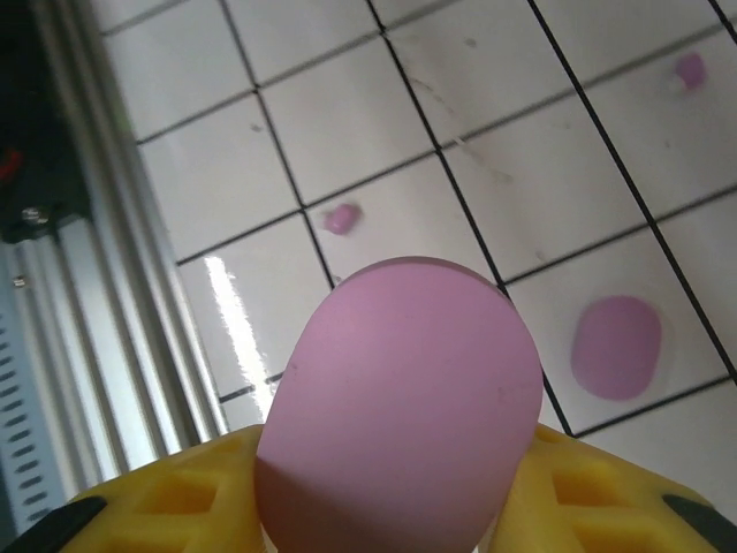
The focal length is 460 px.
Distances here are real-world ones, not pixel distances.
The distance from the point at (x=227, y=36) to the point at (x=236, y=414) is 27.6cm.
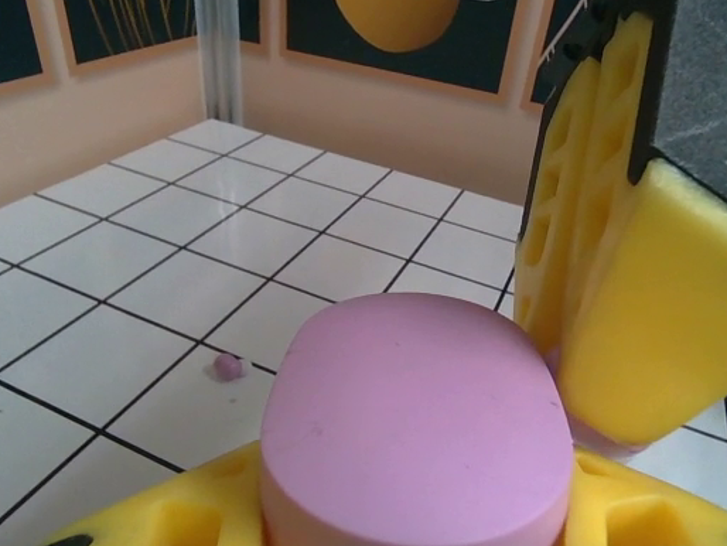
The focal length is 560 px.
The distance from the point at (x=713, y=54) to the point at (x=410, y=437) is 6.4cm.
